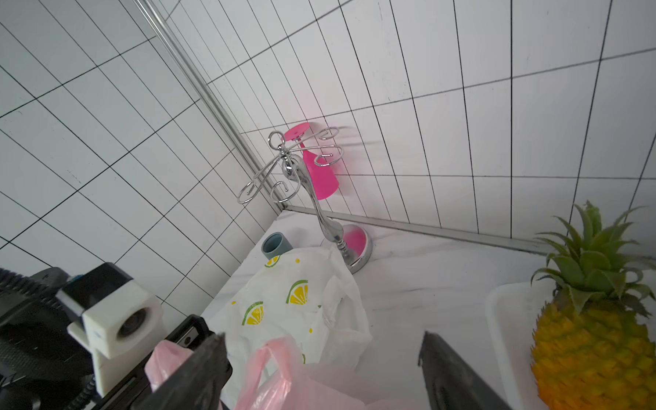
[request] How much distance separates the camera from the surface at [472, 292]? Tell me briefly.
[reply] 466 millimeters.
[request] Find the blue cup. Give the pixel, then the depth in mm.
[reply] [277, 245], 737 millimeters
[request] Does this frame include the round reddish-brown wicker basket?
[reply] no
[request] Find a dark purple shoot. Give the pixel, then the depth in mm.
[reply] I don't see a dark purple shoot.
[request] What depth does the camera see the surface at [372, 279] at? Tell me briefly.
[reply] Roughly 578 millimeters.
